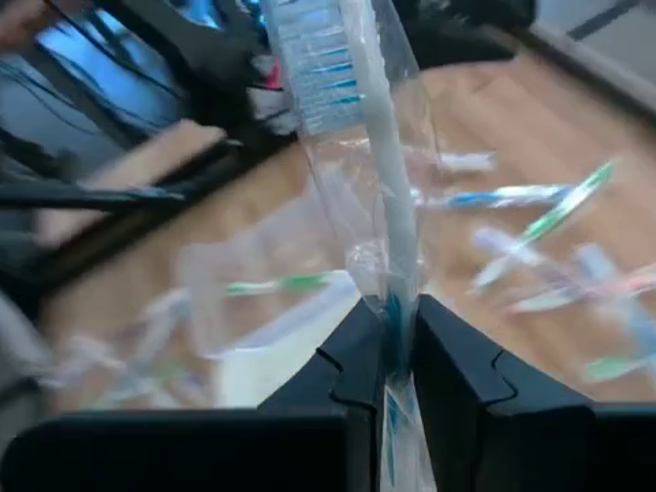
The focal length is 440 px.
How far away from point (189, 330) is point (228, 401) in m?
0.163

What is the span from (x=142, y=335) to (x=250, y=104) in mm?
310

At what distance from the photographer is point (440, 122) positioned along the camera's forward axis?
545 millimetres

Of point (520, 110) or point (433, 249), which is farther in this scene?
point (520, 110)

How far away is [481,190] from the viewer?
18.46 inches

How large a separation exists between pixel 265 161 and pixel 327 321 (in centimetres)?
29.3

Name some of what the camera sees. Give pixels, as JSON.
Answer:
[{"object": "wrapped blue-bristled toothbrush", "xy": [362, 163]}]

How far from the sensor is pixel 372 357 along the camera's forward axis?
0.073 m

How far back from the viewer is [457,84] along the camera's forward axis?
56.6cm

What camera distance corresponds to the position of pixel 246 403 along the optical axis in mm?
393

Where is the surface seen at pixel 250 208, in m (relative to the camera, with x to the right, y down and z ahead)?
(-0.098, -0.049, 0.586)

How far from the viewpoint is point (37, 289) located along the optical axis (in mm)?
624

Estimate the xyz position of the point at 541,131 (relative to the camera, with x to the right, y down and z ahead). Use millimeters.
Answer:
(242, -129, 484)

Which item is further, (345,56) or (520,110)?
(520,110)

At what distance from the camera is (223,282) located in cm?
54.1

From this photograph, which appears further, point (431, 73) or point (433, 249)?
point (431, 73)

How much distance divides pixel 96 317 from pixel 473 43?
0.539 m

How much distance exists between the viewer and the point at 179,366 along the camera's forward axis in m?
0.500
